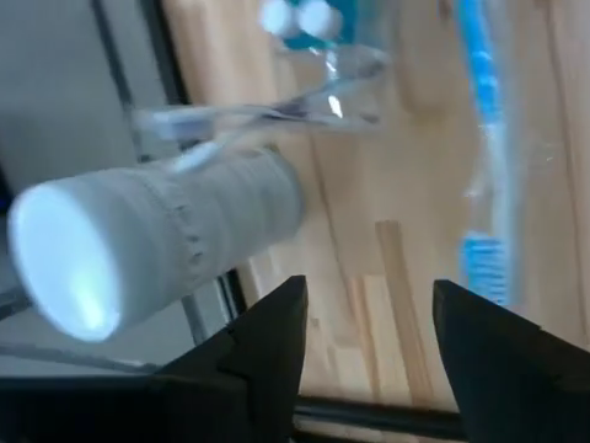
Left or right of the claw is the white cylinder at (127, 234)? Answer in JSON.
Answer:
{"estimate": "left"}
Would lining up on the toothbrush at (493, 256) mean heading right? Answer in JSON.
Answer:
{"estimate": true}
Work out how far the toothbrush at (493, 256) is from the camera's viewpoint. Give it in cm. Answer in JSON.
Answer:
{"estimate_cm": 34.0}
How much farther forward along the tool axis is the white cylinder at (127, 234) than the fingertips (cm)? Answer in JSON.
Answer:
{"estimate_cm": 12.2}
